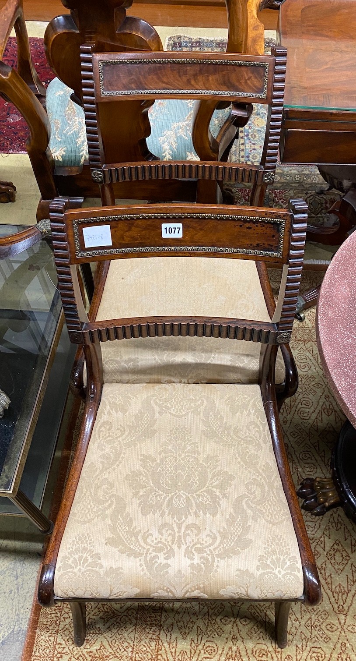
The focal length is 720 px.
What distance is the brass inlaid decoration seen at (177, 249) from the camera at? In cm, please. Answer in a sentence.
The camera is 125 centimeters from the brass inlaid decoration seen at (177, 249).
Quick one: depth of the wooden chair frame seen at (197, 241)? In cm, please. Tell me briefly.
Estimated at 124 centimeters.
please estimate depth for the seat cushion seen at (179, 500)
In cm, please. Tell me briefly.
Maybe 128 centimeters.
What's the 3D distance the carved lion paw foot seen at (318, 495) to the brass inlaid decoration seen at (177, 249)? In cm, please. Tell me briefly.
Around 78 centimeters.
How far is the wooden chair frame seen at (197, 241) away from the point at (137, 468)? In cm, please. Tell me briefly.
About 43 centimeters.
